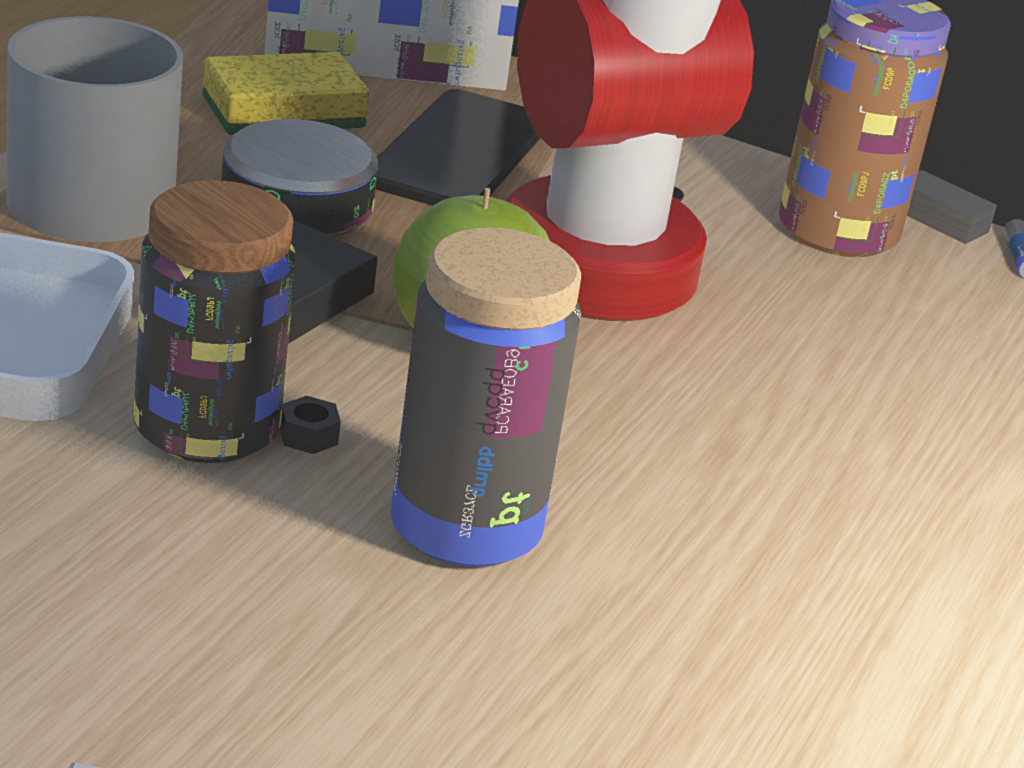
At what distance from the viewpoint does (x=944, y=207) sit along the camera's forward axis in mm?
1257

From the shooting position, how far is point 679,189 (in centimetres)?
126.2

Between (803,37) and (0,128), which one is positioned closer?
(803,37)

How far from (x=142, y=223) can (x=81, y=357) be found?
0.159 m

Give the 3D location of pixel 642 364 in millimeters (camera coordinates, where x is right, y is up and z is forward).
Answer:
(67, 10, 1086)

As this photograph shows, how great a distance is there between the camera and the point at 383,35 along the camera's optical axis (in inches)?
52.15

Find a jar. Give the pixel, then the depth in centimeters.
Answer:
(213, 320), 91.3 centimeters

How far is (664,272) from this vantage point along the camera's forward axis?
43.69 inches

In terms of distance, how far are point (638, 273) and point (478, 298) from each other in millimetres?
269

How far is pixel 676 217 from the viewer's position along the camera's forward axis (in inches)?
45.50

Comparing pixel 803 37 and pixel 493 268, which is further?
pixel 803 37

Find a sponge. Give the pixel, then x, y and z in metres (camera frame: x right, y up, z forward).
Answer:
[284,90], at (-0.134, 0.173, 1.244)

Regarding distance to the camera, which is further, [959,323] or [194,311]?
[959,323]

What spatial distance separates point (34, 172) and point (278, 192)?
0.417 feet

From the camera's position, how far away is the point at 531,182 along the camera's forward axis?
1.169 m

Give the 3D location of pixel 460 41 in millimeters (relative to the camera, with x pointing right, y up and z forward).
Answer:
(-32, 215, 1330)

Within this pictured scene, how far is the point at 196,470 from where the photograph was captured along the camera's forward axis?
3.127 ft

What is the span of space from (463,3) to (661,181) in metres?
0.268

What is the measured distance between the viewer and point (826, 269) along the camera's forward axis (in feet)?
3.949
